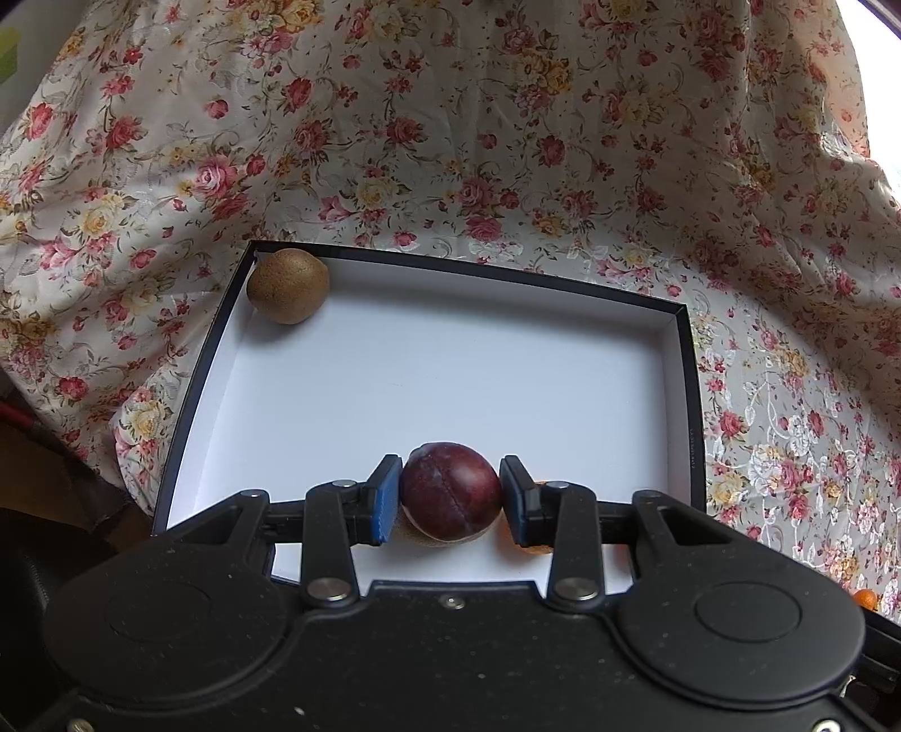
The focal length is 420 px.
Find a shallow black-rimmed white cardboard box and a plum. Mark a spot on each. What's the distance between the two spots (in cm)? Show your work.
Shallow black-rimmed white cardboard box: pixel (570, 377), depth ≈ 28.4 cm
Plum: pixel (451, 499), depth ≈ 12.8 cm
Gap across the image ≈ 8.8 cm
Depth gap = 28.4 - 12.8 = 15.6 cm
Straight-line distance = √(gap across the image² + depth gap²) = √(8.8² + 15.6²) = 17.9 cm
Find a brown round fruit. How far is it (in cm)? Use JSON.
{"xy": [289, 285], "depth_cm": 24.8}
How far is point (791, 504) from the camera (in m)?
0.254
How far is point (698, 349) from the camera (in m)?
0.306
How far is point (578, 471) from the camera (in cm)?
25.8
